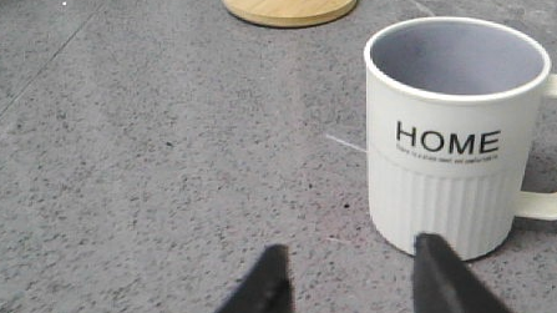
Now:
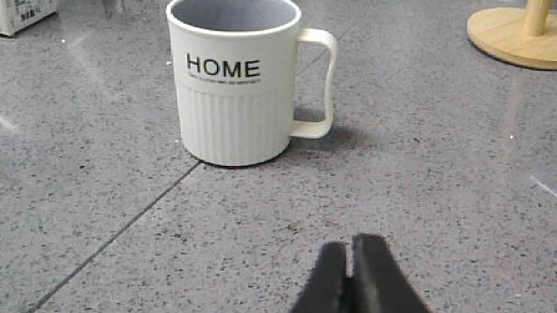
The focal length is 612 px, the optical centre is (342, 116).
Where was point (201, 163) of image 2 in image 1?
out of view
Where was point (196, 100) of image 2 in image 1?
out of view
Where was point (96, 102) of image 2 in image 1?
out of view
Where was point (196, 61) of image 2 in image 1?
out of view
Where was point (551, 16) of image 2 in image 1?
out of view
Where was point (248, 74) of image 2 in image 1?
out of view
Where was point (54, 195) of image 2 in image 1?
out of view
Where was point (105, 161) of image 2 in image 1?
out of view
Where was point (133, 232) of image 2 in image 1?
out of view
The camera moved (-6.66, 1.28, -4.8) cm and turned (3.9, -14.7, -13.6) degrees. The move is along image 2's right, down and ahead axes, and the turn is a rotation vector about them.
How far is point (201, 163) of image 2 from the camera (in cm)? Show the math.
In image 1: out of view, so can't triangulate
Depth ≈ 40.4 cm
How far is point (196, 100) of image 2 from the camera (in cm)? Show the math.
In image 1: out of view, so can't triangulate
Depth ≈ 37.9 cm
